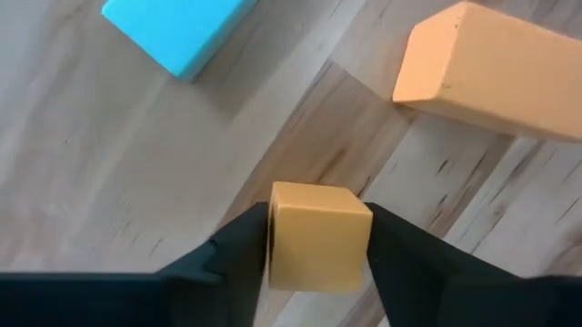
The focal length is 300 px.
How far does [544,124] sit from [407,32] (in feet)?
0.185

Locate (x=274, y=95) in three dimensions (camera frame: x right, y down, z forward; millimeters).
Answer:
(-7, -27, 111)

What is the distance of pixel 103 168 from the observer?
0.356 feet

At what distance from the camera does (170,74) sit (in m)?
0.106

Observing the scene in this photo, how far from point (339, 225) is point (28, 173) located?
0.112 m

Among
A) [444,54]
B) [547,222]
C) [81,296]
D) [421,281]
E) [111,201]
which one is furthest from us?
[547,222]

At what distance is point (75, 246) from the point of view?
113 millimetres

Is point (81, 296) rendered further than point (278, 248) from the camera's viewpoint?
No

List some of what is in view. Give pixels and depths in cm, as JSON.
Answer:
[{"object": "orange cube", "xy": [317, 234], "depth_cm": 8.8}]

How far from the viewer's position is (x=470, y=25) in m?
0.086

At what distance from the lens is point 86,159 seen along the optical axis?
10.7cm

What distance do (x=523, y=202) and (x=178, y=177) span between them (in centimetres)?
15.1

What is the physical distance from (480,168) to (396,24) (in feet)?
0.233

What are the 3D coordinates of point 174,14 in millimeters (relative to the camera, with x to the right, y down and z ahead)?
(-36, -46, 88)

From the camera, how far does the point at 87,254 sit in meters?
0.114

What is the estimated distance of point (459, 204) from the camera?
0.129 m

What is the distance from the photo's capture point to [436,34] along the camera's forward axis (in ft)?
0.313

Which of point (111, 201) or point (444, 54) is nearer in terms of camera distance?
point (444, 54)
